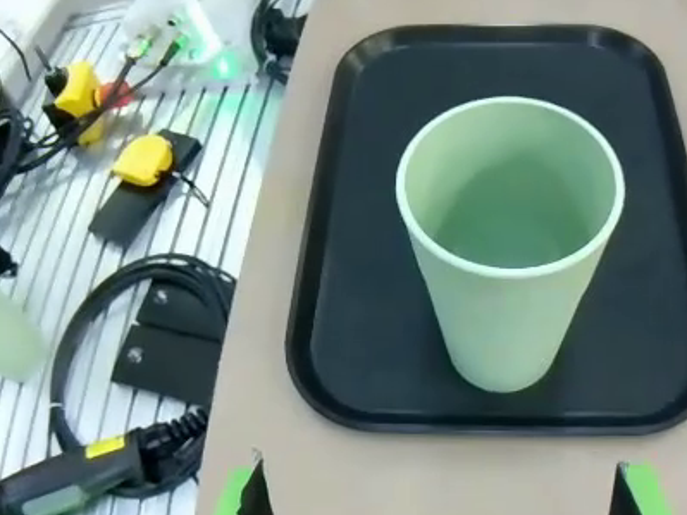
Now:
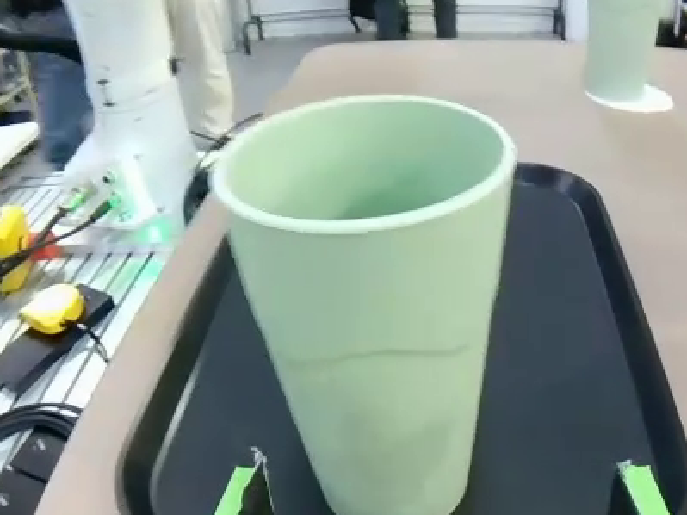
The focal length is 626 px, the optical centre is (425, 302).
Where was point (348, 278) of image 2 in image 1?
[515, 292]
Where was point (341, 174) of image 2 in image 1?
[479, 154]
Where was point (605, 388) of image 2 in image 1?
[661, 266]
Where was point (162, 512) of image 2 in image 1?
[324, 377]
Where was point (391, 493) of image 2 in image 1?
[511, 371]
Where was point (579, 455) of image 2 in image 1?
[640, 325]
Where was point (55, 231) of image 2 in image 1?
[129, 81]
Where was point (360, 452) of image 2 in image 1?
[495, 354]
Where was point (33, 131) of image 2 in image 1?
out of view
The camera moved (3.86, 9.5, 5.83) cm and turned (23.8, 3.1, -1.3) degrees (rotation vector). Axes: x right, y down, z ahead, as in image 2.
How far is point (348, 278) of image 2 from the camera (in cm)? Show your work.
In image 1: (515, 292)
Lens distortion: small
Without the rotation = (515, 292) rotated by (-23.8, -3.1, 1.3) degrees = (483, 567)
Parallax in y = 567 - 278 = 289 px
Pixels from centre = 567 - 302 = 265 px
Depth = (focal length * move down - pixels from centre * move ahead) / parallax = (626 * 9.5 - 265 * 5.83) / 289 = (5947 - 1544.95) / 289 = 4402.05 / 289 = 15.2 cm
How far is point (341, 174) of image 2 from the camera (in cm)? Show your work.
In image 1: (479, 154)
Lens distortion: small
Without the rotation = (479, 154) rotated by (-23.8, -3.1, 1.3) degrees = (444, 419)
Parallax in y = 419 - 174 = 245 px
Pixels from centre = 419 - 302 = 117 px
Depth = (focal length * move down - pixels from centre * move ahead) / parallax = (626 * 9.5 - 117 * 5.83) / 245 = (5947 - 682.11) / 245 = 5264.89 / 245 = 21.5 cm
